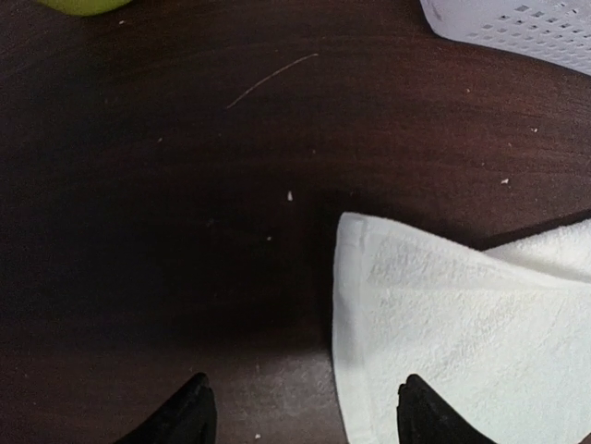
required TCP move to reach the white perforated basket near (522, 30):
110 millimetres right, 135 millimetres up, 79 millimetres forward
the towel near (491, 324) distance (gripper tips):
115 millimetres
